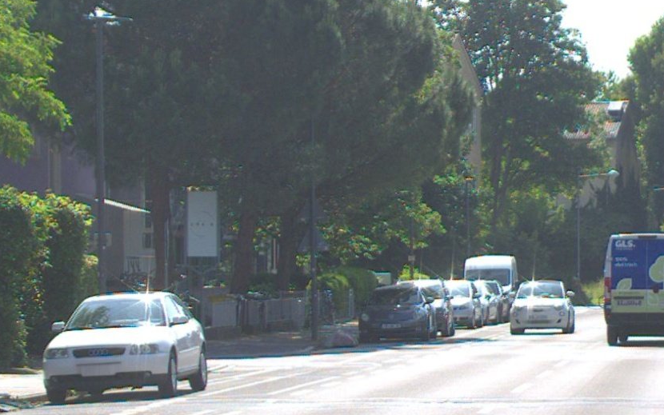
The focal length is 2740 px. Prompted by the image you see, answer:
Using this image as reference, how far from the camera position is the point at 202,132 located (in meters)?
64.0

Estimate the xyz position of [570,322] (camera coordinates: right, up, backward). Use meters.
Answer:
(6.78, -3.25, -77.75)

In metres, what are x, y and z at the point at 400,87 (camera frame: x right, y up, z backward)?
(1.76, 3.06, -70.74)

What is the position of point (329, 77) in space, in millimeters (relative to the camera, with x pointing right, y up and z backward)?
(-63, 3110, -66190)

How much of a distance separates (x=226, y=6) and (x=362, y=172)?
519 centimetres

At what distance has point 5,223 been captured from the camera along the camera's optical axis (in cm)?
4771

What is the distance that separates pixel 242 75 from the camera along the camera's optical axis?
215 ft

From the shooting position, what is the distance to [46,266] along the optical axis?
48426 millimetres

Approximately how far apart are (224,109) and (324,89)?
128 inches

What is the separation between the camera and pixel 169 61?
6434cm

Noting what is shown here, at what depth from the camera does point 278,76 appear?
66.6 meters

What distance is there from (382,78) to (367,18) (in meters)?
3.83

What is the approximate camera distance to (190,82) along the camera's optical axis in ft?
210

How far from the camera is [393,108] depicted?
7230 cm

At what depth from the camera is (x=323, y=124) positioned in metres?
66.2
